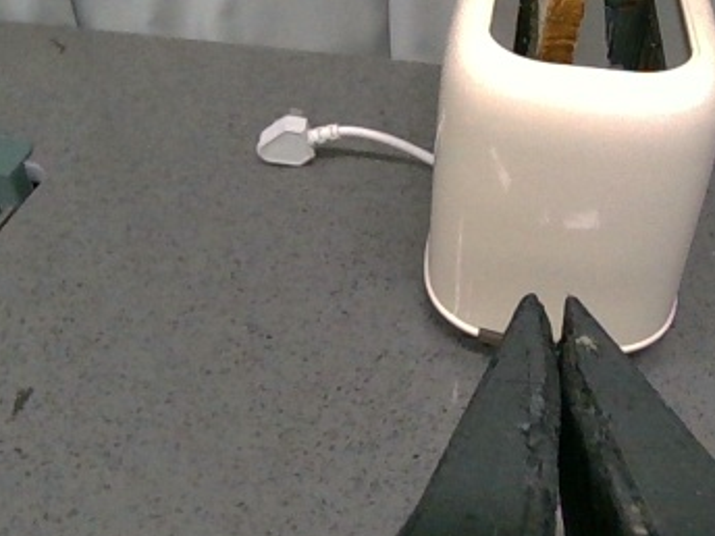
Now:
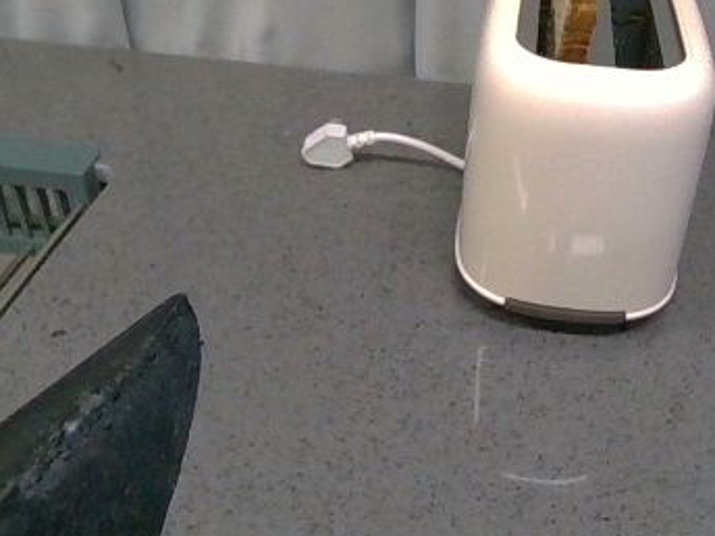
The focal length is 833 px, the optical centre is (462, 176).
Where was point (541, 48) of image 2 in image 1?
[521, 41]
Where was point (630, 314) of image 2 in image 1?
[623, 347]
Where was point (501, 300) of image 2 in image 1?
[475, 330]
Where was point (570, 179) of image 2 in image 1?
[553, 199]
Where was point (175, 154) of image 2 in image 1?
[117, 150]
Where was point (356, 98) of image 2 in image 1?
[323, 82]
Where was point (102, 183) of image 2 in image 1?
[34, 183]
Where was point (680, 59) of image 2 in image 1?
[684, 55]
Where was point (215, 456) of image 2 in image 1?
[134, 525]
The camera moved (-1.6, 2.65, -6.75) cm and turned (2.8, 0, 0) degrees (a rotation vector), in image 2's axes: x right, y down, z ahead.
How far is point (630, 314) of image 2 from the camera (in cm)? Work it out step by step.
In image 1: (623, 347)
Lens distortion: small
Without the rotation = (623, 347) rotated by (-2.8, 0, 0) degrees = (625, 390)
Parallax in y = 390 - 314 = 76 px
Pixels from centre = 390 - 176 = 214 px
Depth = (focal length * move down - pixels from centre * move ahead) / parallax = (833 * 2.65 - 214 * (-6.75)) / 76 = (2207.45 - (-1444.5)) / 76 = 3651.95 / 76 = 48.1 cm
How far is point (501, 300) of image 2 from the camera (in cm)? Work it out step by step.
In image 1: (475, 330)
Lens distortion: small
Without the rotation = (475, 330) rotated by (-2.8, 0, 0) degrees = (475, 373)
Parallax in y = 373 - 300 = 73 px
Pixels from centre = 373 - 176 = 197 px
Depth = (focal length * move down - pixels from centre * move ahead) / parallax = (833 * 2.65 - 197 * (-6.75)) / 73 = (2207.45 - (-1329.75)) / 73 = 3537.2 / 73 = 48.5 cm
